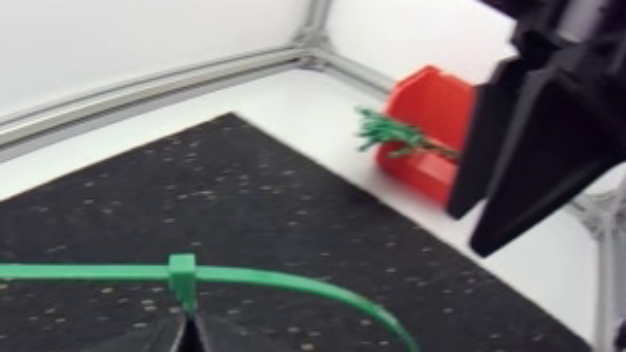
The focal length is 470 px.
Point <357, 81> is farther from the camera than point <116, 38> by 37.1cm.
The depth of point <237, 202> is 48.7cm.
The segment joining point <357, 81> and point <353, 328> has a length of 63.7cm.
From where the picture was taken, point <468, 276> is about 50.4cm away.
